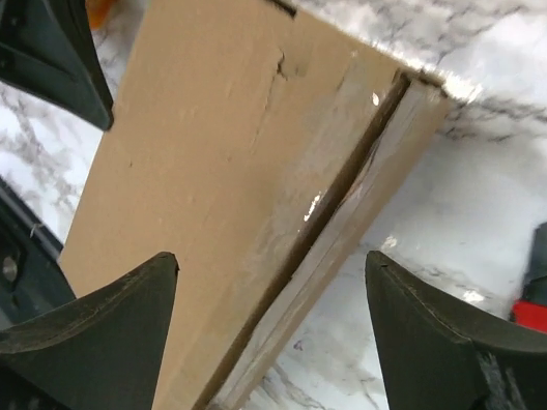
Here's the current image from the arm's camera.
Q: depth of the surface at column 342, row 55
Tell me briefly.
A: Its depth is about 17.6 centimeters.
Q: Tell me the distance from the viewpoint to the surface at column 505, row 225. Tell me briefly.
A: Maybe 21.2 centimeters.
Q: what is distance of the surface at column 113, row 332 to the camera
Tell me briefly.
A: 9.4 centimeters, roughly.
